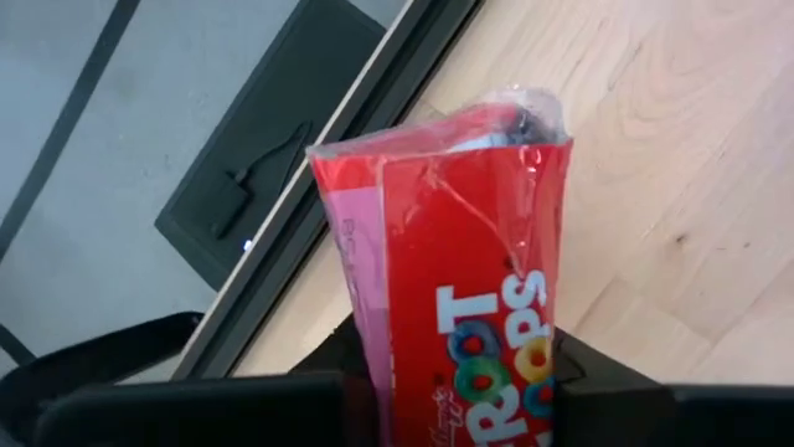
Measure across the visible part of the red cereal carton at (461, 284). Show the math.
True span ≈ 3.0 cm
Edge pixels: (355, 313), (559, 259)
Apparent span = sqrt((559 - 355)^2 + (313 - 259)^2) = 211 px
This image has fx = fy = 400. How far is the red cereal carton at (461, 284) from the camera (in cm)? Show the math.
Depth = focal length * true span / apparent span = 400 * 3.0 / 211 = 5.7 cm
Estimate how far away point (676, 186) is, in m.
0.159
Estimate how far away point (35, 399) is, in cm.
19.5
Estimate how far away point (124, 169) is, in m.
1.193
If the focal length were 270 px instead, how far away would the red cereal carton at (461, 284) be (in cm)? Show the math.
Depth = focal length * true span / apparent span = 270 * 3.0 / 211 = 3.8 cm
